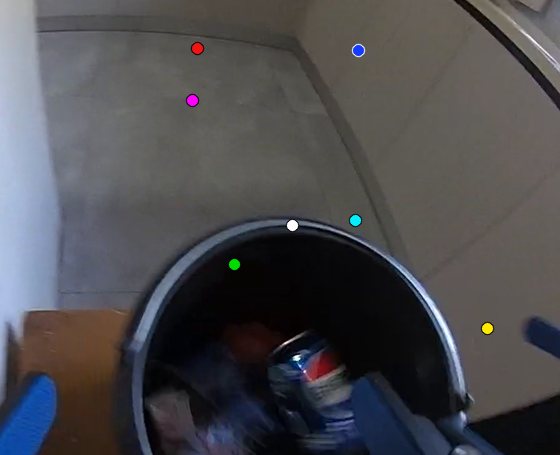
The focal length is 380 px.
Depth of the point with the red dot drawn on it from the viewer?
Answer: Around 1.58m.
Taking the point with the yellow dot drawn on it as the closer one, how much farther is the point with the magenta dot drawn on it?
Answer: It's 0.48m farther away.
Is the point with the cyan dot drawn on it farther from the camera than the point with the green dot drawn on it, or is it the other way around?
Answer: Probably the point with the cyan dot drawn on it.
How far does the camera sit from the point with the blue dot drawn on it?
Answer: The depth is 1.35m.
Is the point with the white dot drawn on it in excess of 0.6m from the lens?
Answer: No
